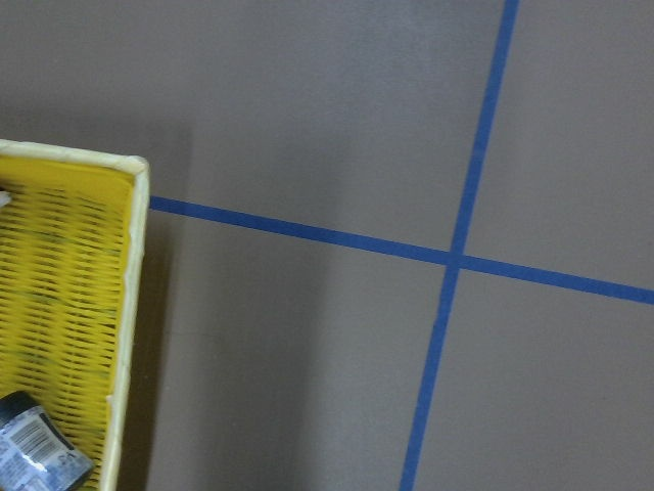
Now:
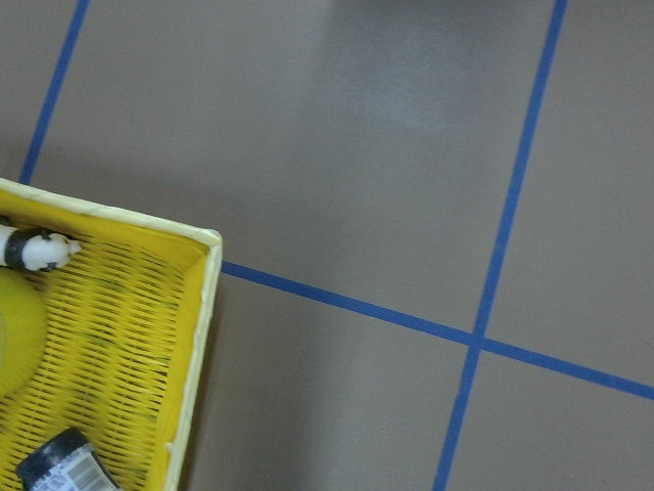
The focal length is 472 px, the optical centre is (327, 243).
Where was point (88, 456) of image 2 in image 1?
[35, 419]
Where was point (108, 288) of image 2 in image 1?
[47, 241]
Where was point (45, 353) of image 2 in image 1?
out of view
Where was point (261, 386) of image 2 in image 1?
[219, 331]
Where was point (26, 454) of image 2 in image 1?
out of view
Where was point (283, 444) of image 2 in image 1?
[248, 392]
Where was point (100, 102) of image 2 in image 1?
out of view
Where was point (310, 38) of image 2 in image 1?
out of view
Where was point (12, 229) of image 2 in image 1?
out of view
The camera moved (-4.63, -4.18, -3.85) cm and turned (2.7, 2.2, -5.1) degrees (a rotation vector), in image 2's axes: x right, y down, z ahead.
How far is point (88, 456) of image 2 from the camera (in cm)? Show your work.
In image 1: (35, 419)
Lens distortion: small
Without the rotation = (35, 419) rotated by (-2.7, -2.2, 5.1) degrees = (-13, 421)
Shift in x = -13 − 88 = -101 px
Pixels from centre = -13 − 327 = -340 px
Depth = (focal length × move right − pixels from centre × move ahead) ÷ shift = (472 × (-4.63) − (-340) × (-3.85)) ÷ (-101) = (-2185.36 − 1309) ÷ (-101) = -3494.36 ÷ (-101) = 34.6 cm
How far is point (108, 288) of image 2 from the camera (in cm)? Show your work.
In image 1: (47, 241)
Lens distortion: small
Without the rotation = (47, 241) rotated by (-2.7, -2.2, 5.1) degrees = (22, 237)
Shift in x = 22 − 108 = -86 px
Pixels from centre = 22 − 327 = -305 px
Depth = (focal length × move right − pixels from centre × move ahead) ÷ shift = (472 × (-4.63) − (-305) × (-3.85)) ÷ (-86) = (-2185.36 − 1174.25) ÷ (-86) = -3359.61 ÷ (-86) = 39.1 cm
